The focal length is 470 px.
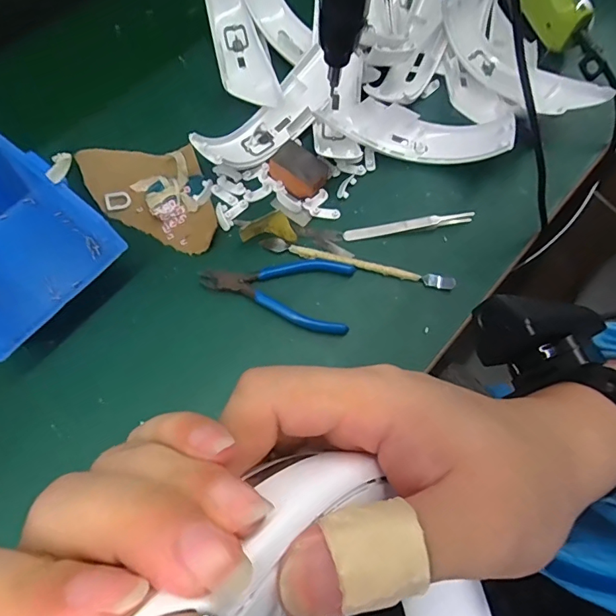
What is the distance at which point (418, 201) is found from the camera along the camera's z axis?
424mm

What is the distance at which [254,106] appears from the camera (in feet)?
1.423

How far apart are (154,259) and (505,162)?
0.311 meters

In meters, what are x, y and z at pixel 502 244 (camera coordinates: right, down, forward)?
(0.172, -0.056, 0.412)

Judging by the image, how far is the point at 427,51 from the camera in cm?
45.6

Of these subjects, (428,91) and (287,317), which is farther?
(428,91)

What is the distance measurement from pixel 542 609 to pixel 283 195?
33.9 cm

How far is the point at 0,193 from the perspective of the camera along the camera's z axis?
1.235 feet

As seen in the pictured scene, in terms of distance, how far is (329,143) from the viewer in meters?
0.433

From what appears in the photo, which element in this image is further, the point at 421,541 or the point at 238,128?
the point at 238,128

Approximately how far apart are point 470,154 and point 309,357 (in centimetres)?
22.8

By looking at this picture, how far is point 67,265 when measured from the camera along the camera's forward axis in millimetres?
380

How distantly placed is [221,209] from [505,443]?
31.5cm

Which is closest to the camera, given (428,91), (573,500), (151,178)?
(573,500)

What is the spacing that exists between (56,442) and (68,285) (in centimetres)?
12.1

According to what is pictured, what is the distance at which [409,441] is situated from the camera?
0.495ft

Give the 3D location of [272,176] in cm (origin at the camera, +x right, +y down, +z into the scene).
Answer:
(-3.2, -11.9, 42.1)

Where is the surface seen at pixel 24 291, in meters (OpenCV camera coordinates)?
(-0.223, -0.013, 0.368)

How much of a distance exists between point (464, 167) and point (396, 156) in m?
0.061

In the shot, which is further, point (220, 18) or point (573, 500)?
point (220, 18)

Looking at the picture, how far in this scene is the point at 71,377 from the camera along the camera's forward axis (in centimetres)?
34.9

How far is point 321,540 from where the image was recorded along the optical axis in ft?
0.391

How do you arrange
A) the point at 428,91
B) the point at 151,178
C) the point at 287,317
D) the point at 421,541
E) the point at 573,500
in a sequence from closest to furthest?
1. the point at 421,541
2. the point at 573,500
3. the point at 287,317
4. the point at 151,178
5. the point at 428,91
